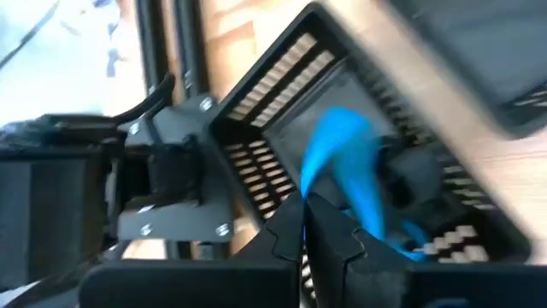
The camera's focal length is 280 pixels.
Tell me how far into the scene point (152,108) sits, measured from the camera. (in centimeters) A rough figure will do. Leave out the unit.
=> 23
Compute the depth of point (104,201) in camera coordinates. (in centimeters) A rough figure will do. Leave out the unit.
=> 15
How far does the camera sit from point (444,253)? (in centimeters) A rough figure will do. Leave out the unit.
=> 14
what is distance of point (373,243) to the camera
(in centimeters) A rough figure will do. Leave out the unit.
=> 7
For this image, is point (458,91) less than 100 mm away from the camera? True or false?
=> False.
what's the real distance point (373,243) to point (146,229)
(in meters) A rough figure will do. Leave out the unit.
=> 0.27
